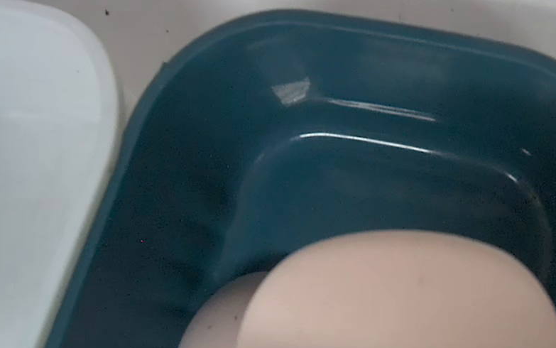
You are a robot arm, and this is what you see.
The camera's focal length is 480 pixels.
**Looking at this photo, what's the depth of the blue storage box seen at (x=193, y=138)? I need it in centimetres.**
19.0cm

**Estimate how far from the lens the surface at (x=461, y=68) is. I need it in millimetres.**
152mm

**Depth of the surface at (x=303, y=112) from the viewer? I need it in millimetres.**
207mm

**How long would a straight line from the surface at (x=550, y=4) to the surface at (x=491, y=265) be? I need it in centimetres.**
19.2cm

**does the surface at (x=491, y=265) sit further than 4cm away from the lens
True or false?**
True

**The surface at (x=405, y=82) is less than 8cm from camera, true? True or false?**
False

